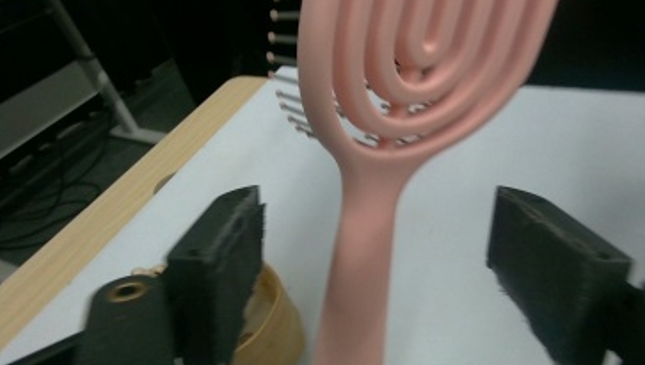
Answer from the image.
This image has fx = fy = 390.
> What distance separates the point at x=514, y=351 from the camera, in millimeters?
I'd estimate 249 millimeters.
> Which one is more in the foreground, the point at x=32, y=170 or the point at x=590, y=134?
The nearer one is the point at x=590, y=134.
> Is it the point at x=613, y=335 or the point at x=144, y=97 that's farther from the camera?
The point at x=144, y=97 lies farther out.
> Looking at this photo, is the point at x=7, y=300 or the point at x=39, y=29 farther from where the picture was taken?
The point at x=39, y=29 sits farther back.
